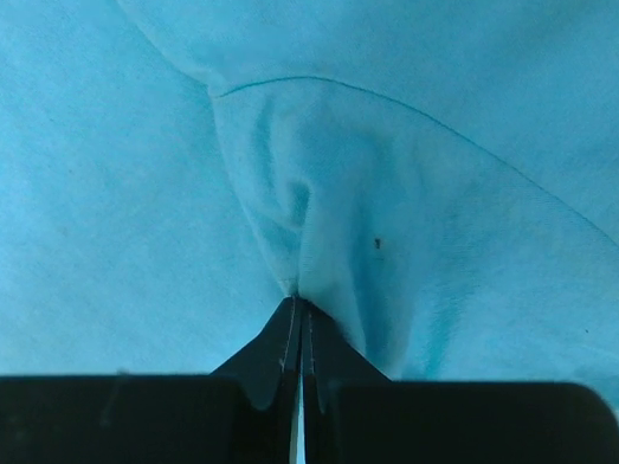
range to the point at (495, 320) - 14.8 cm
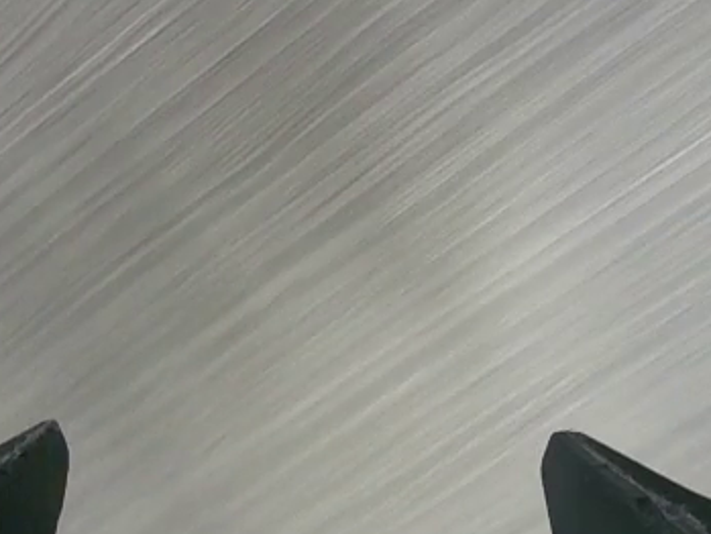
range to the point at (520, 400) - 33.6 cm
